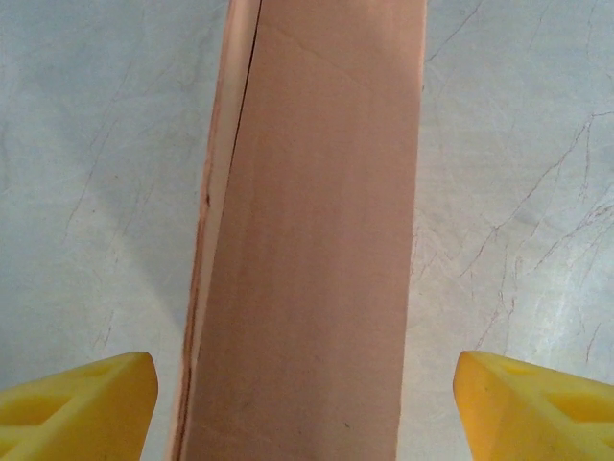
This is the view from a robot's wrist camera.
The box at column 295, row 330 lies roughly 3.0 centimetres from the fingertips.
